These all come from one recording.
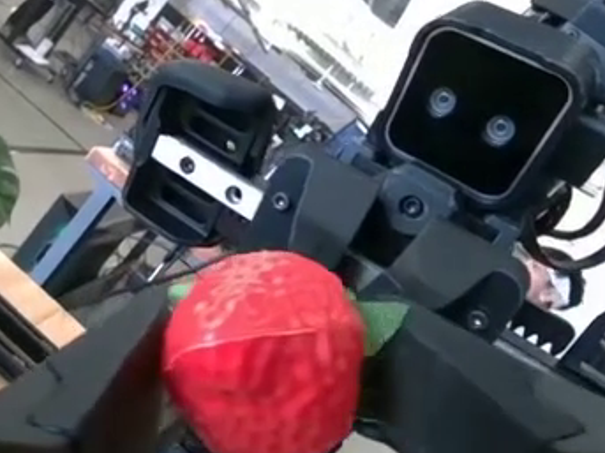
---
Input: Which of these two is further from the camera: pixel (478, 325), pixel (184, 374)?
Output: pixel (478, 325)
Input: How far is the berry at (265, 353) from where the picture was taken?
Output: 90 mm
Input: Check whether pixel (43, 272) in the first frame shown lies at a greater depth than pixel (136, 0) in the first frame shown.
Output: no
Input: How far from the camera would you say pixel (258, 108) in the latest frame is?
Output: 190 mm
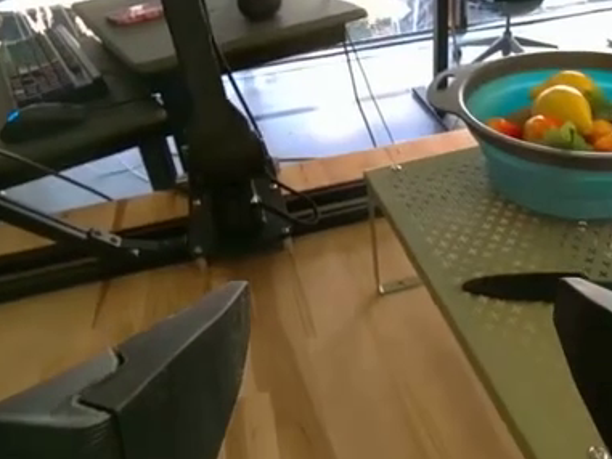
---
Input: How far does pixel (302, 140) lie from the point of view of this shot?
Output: 2663 mm
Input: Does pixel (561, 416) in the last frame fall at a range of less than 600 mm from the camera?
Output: yes
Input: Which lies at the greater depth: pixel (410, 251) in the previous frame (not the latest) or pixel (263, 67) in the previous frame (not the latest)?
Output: pixel (263, 67) in the previous frame (not the latest)
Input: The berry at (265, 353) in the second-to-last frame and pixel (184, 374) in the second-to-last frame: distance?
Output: 14 mm
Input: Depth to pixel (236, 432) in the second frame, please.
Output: 460 mm
